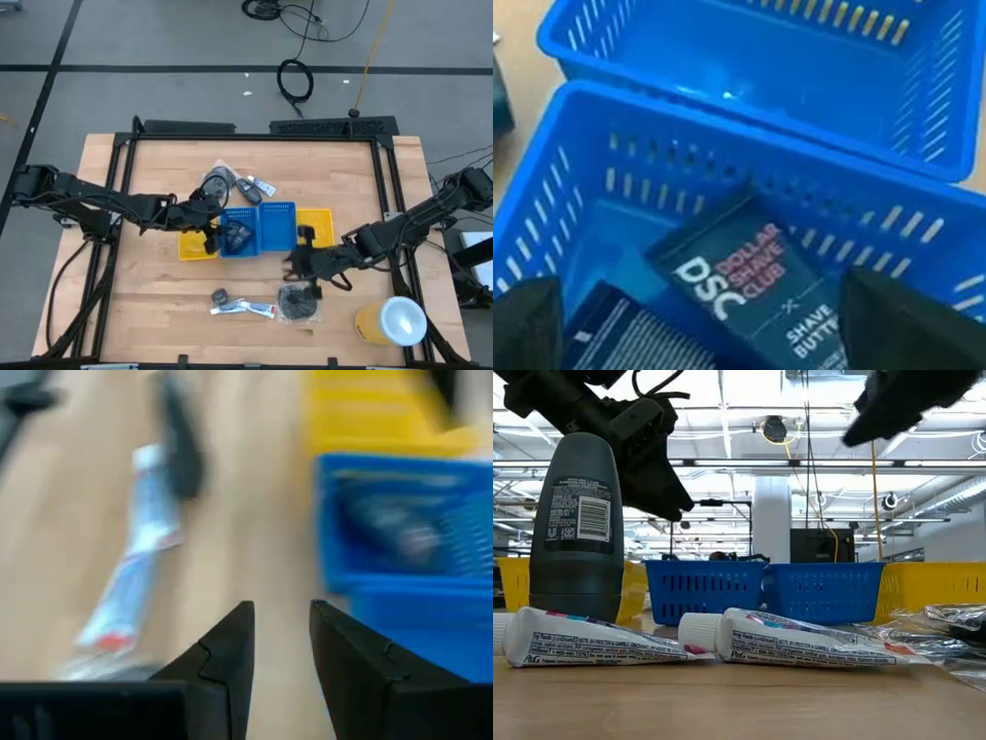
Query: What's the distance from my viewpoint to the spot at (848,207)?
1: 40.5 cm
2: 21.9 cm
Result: 2
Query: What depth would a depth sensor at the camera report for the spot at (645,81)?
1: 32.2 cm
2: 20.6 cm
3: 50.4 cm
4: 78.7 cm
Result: 2
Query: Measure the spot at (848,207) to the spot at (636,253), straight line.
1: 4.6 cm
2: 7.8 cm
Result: 2
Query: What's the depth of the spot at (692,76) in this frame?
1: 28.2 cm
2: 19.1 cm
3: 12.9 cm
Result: 1
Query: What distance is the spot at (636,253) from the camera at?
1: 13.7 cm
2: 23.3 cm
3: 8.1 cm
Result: 2
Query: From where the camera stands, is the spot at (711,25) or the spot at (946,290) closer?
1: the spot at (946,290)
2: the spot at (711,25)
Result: 1
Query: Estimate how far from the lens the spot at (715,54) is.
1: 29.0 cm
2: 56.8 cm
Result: 1
